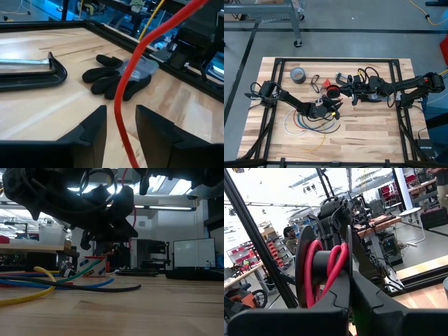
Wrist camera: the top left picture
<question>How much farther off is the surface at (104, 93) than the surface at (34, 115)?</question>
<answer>approximately 7.6 centimeters</answer>
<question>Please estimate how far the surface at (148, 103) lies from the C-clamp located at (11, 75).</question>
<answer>approximately 24.7 centimeters</answer>
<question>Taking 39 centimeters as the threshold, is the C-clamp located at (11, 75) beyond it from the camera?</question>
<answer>no</answer>
